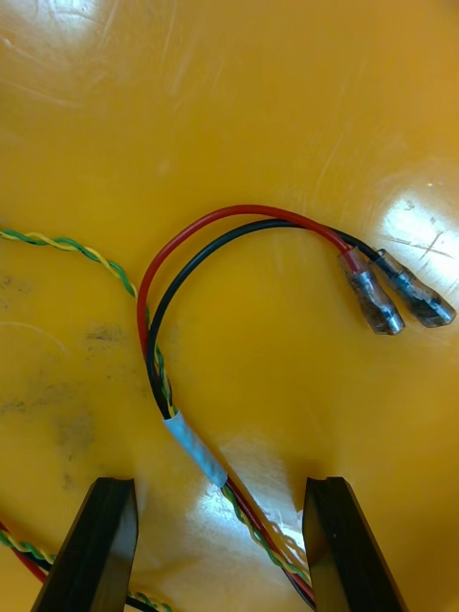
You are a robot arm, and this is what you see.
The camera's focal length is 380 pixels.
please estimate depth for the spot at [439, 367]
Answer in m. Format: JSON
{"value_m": 0.10}
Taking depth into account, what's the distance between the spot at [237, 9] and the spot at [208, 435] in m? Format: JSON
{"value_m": 0.10}
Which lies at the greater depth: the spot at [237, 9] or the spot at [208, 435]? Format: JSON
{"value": "spot at [208, 435]"}
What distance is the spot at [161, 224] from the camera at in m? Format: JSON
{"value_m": 0.08}
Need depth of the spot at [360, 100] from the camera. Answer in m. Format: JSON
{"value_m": 0.08}
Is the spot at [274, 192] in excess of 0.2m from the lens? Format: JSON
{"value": false}
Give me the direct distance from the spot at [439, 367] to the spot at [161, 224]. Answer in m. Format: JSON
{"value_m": 0.08}
